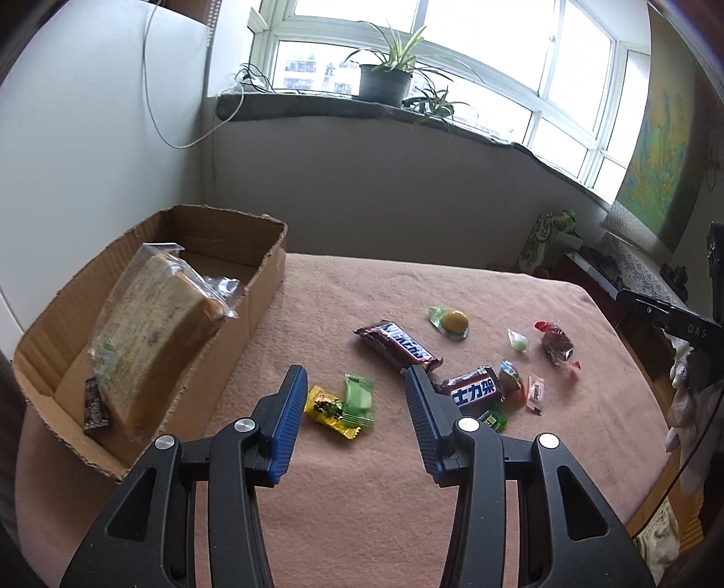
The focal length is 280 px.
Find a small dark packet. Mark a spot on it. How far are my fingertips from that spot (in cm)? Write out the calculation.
Where the fingertips would meet: pixel (356, 373), depth ≈ 13.1 cm
Small dark packet: pixel (385, 338), depth ≈ 23.4 cm
Forward = object depth - fingertip depth = 23.4 - 13.1 = 10.3 cm
Right of the fingertips ≈ 2.5 cm
Down from the fingertips ≈ -0.3 cm
Total distance = √(forward² + right² + down²) = √(10.3² + 2.5² + (-0.3)²) = 10.6 cm
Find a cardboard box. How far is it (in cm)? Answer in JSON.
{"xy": [230, 244], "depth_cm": 28.4}
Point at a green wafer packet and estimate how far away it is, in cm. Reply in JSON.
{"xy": [358, 413], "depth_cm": 18.8}
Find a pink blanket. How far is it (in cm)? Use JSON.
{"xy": [358, 513], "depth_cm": 13.7}
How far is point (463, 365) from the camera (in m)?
0.249
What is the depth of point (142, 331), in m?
0.132
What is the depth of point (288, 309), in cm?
26.2
